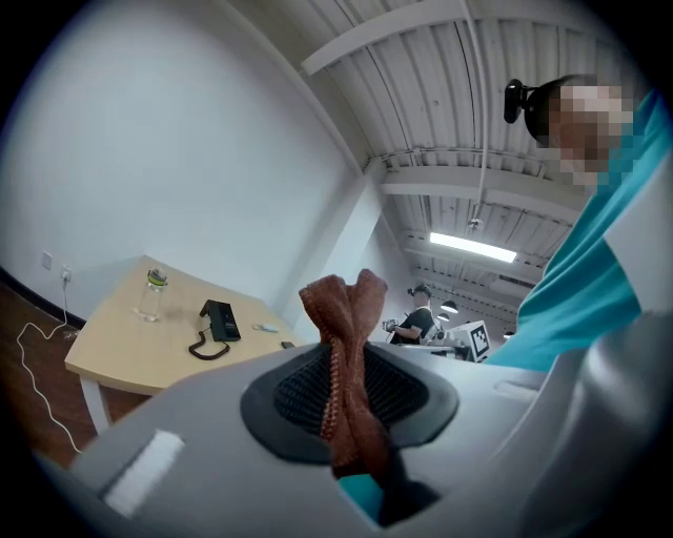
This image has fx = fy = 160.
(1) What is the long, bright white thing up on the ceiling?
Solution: It is a ceiling light.
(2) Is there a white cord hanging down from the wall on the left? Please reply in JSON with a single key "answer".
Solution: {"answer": "yes"}
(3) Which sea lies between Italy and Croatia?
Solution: The Adriatic Sea
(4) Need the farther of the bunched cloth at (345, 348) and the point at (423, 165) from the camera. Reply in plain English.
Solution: The point at (423, 165) is farther.
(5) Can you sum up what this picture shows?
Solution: A fisheye view from a gripper holding a bunched reddish-brown cloth, in a white-walled room with a wooden-topped table and people nearby.
